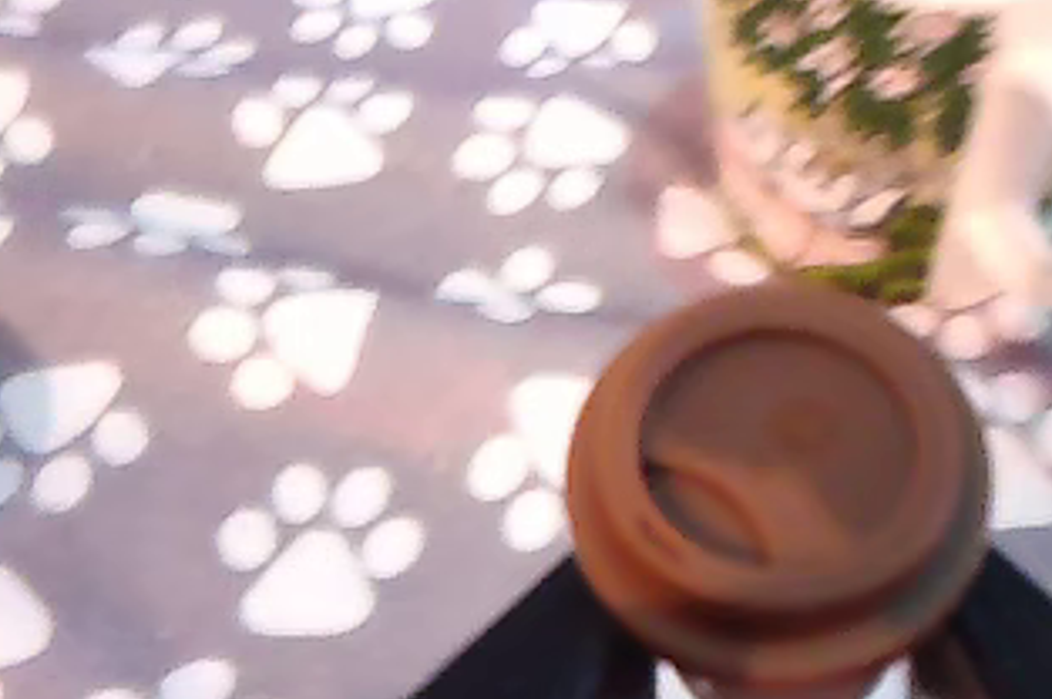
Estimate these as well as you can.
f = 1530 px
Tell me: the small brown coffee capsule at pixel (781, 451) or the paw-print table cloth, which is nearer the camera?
The small brown coffee capsule, it seems.
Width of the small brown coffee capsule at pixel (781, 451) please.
Approximately 2.8 centimetres.
